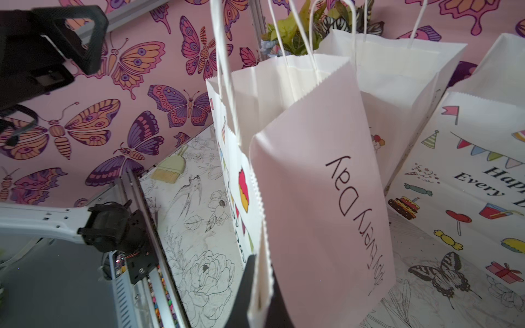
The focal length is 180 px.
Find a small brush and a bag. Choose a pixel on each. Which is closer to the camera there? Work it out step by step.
Small brush: pixel (170, 169), depth ≈ 66.3 cm
Bag: pixel (458, 186), depth ≈ 26.3 cm
Comparison: 26.3 < 66.3
Closer: bag
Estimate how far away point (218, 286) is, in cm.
40.3
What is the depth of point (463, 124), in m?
0.215
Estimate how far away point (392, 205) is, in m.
0.391
